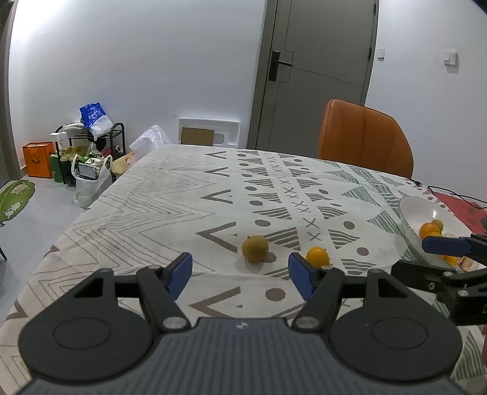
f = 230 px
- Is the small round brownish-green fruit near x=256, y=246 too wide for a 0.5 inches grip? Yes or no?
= Yes
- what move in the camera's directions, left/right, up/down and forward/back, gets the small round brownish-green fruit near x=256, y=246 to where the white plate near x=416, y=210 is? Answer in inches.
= right 11.7 / up 1.1 / forward 3.9
